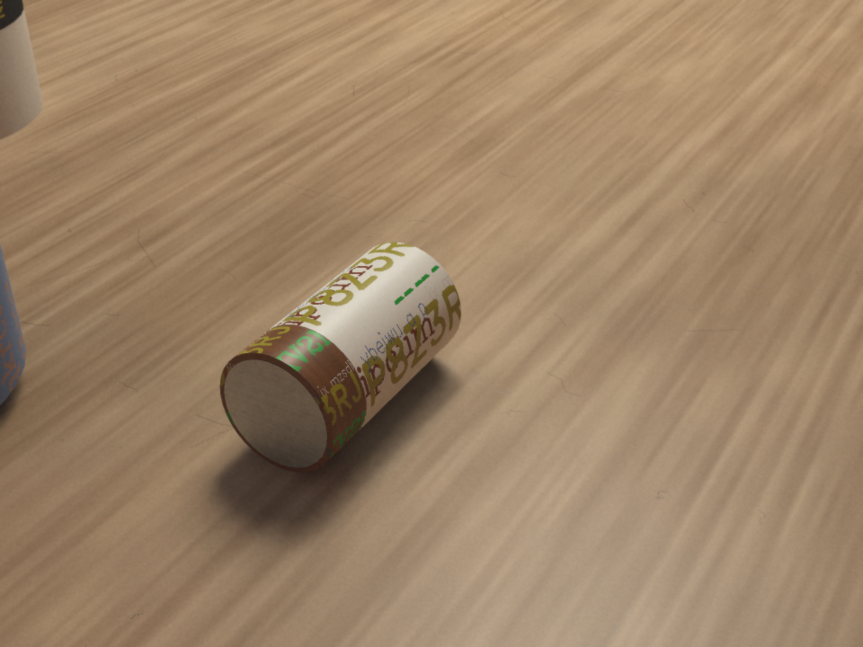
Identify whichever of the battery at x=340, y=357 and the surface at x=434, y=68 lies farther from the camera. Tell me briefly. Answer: My answer is the surface at x=434, y=68.
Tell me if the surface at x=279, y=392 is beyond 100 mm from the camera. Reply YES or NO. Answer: YES
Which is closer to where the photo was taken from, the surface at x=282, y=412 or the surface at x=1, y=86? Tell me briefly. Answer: The surface at x=282, y=412 is in front.
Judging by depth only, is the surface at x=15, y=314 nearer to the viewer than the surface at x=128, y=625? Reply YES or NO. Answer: NO
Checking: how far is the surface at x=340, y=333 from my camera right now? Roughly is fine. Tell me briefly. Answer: The camera is 278 mm from the surface at x=340, y=333.
